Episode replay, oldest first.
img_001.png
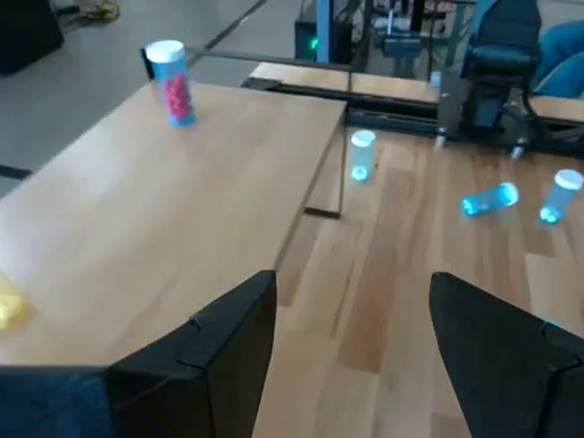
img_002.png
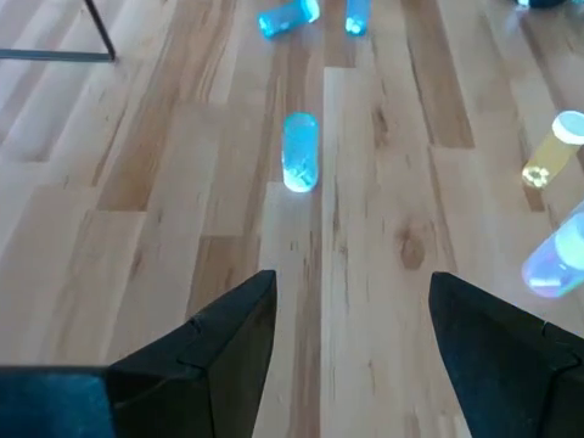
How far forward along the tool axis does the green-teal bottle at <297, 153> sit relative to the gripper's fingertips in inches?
7.0 in.
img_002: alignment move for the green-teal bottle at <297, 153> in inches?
1.2 in to the left, 0.3 in up.
